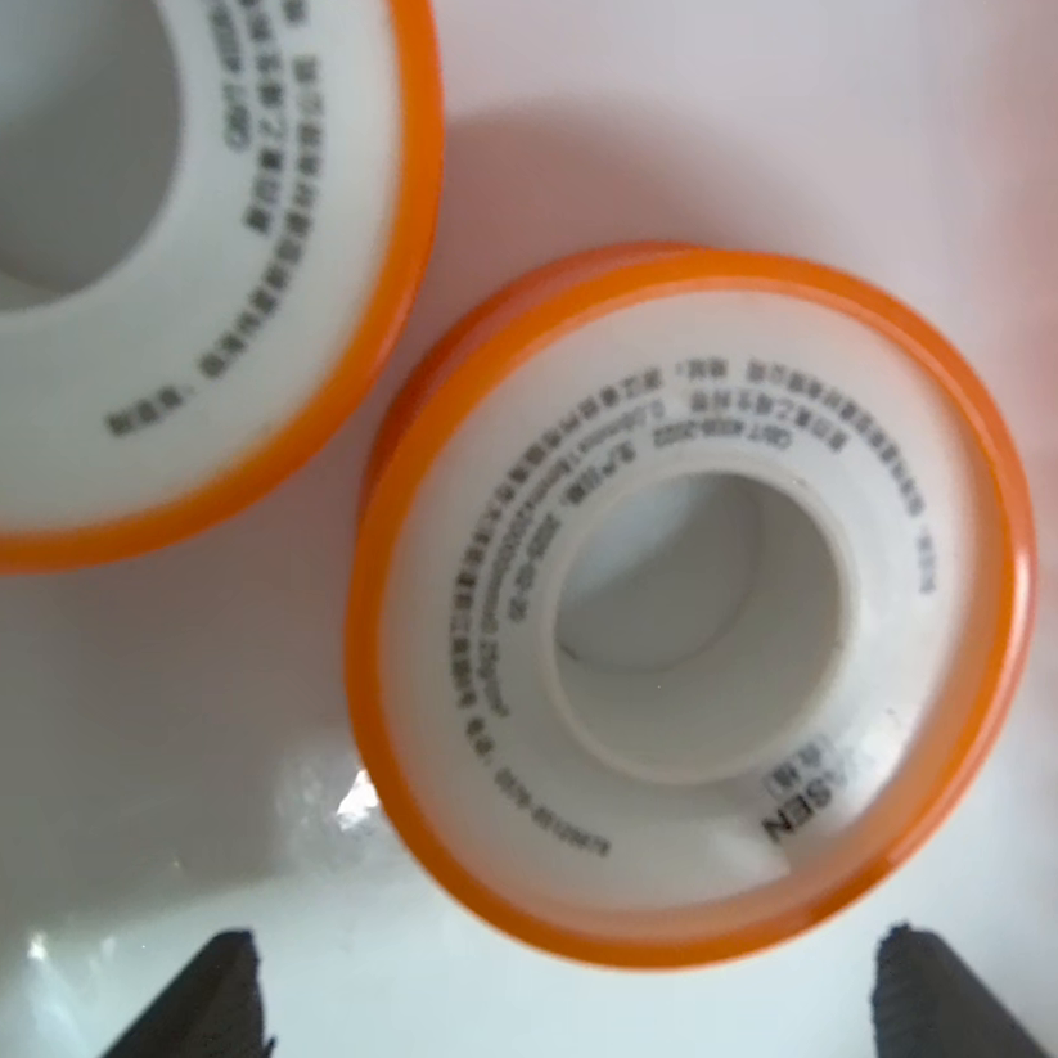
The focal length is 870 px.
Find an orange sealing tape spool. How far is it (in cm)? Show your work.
Pixel: (806, 500)
Edge pixels: (356, 565), (1022, 655)
Size in the image = sqrt((1022 - 356)^2 + (655 - 565)^2) = 672 px
Real size: about 6.5 cm
Distance from the camera = focal length * real size / size in the image = 870 * 6.5 / 672 = 8.4 cm
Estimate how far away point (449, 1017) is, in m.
0.120
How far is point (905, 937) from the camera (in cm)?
8.9
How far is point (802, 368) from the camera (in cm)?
7.7
